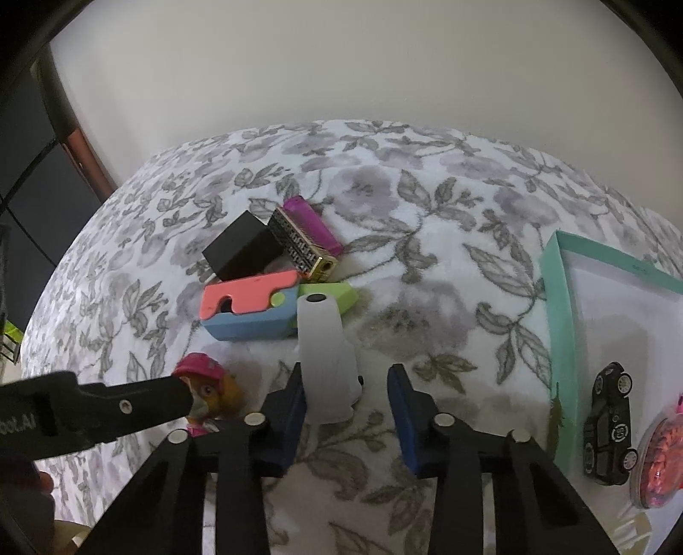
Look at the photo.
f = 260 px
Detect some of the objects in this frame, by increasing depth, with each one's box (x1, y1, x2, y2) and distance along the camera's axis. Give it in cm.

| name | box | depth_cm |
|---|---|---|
| white plastic object | [297, 293, 362, 424] | 10.7 |
| gold harmonica | [267, 207, 338, 282] | 16.3 |
| black box | [203, 211, 283, 281] | 17.3 |
| purple plastic object | [283, 196, 343, 257] | 21.3 |

